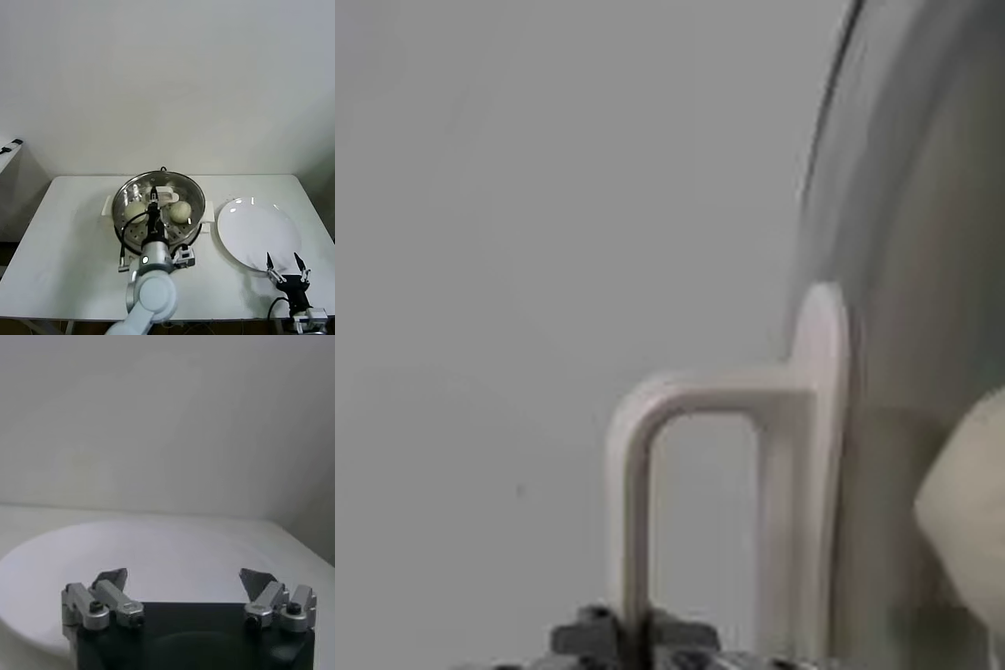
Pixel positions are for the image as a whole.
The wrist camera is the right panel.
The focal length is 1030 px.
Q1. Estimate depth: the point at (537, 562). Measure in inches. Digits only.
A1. 21.9

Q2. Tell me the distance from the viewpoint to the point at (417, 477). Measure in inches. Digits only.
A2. 21.4

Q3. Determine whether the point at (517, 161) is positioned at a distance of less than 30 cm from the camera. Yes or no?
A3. no

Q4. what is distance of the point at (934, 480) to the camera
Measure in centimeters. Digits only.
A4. 30.8

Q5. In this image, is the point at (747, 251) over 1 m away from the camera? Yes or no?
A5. no

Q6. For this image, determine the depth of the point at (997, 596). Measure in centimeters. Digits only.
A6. 29.1

